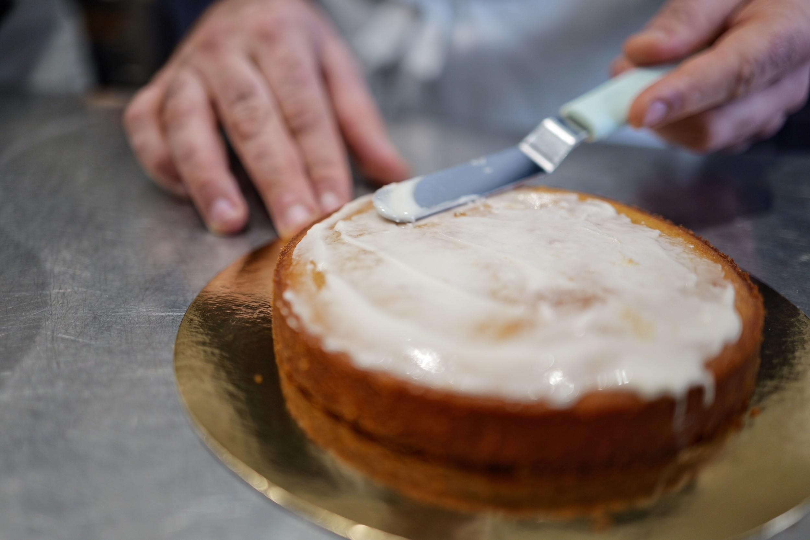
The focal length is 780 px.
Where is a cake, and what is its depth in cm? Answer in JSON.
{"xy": [516, 349], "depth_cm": 30.3}
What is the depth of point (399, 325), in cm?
31.3
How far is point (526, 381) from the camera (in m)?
0.296
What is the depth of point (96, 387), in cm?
34.8
